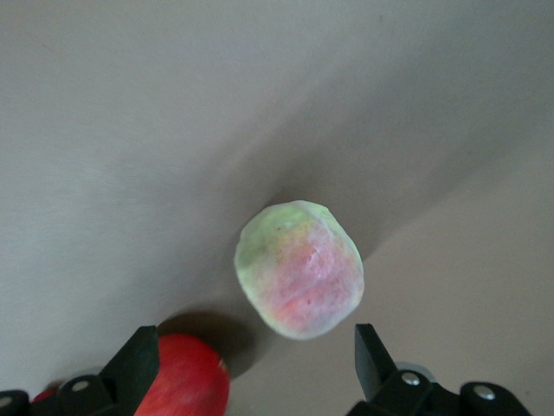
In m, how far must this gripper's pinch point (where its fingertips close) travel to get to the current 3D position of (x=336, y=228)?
0.078

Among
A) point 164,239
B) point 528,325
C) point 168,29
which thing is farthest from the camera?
point 528,325

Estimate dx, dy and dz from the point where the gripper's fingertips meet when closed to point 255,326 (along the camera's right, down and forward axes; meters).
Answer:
(-0.007, 0.028, 0.088)

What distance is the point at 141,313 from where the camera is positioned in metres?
0.243

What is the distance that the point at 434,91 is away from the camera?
0.199 meters

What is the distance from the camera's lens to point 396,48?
0.621 feet

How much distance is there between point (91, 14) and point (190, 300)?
0.184 meters

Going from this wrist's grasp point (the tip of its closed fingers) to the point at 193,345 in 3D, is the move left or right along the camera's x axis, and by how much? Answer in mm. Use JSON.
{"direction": "left", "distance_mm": 48}

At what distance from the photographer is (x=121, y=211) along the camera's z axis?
0.707 feet

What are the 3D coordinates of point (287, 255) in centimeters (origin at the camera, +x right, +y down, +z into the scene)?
(0.5, 2.4, 17.9)

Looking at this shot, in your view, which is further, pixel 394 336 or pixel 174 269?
pixel 394 336

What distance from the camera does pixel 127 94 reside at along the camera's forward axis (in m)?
0.191

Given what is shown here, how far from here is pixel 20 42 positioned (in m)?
0.179

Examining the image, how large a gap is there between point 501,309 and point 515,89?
16.5cm

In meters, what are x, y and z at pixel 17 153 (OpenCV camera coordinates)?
(-0.157, -0.033, 0.199)

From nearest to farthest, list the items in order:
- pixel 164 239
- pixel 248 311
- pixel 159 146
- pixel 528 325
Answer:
pixel 159 146, pixel 164 239, pixel 248 311, pixel 528 325

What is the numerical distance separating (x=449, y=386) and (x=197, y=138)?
29.1 cm

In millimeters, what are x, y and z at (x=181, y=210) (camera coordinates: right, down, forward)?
(-63, 1, 217)

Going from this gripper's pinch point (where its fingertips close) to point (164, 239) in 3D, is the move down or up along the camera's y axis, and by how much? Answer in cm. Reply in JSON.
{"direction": "up", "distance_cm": 3.9}

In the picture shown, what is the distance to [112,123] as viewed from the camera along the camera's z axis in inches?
7.73

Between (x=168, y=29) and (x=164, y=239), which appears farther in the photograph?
(x=164, y=239)

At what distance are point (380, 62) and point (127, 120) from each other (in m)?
0.151

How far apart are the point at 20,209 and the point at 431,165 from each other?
0.265 m

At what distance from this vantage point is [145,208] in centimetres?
21.6

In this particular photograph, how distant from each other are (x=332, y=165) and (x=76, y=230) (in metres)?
0.172

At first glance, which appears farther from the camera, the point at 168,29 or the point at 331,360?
the point at 331,360

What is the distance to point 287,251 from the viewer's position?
0.592ft
